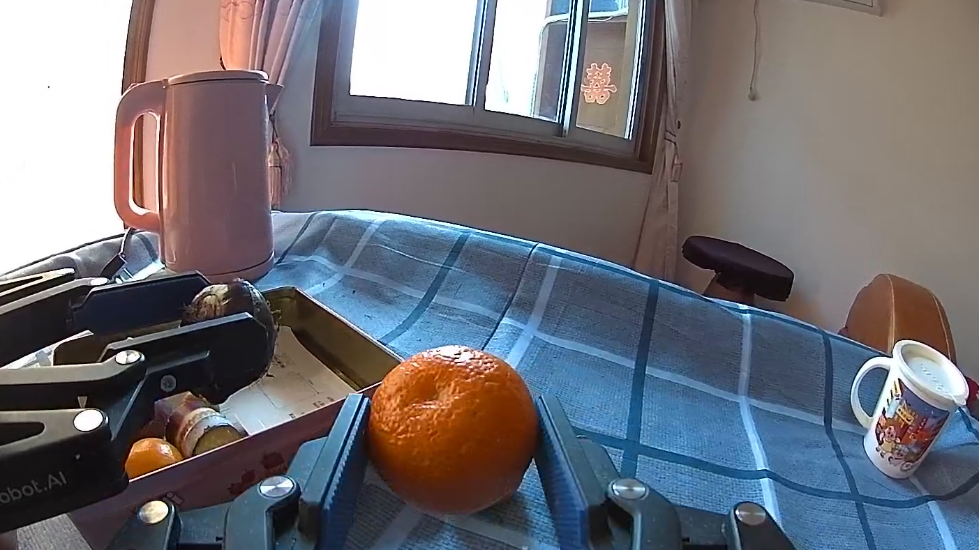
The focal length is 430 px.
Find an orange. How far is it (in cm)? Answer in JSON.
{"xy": [453, 416], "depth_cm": 9.8}
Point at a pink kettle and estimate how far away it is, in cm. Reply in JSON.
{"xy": [213, 224], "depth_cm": 40.0}
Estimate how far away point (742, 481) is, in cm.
21.7
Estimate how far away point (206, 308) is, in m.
0.138
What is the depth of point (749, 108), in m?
1.809
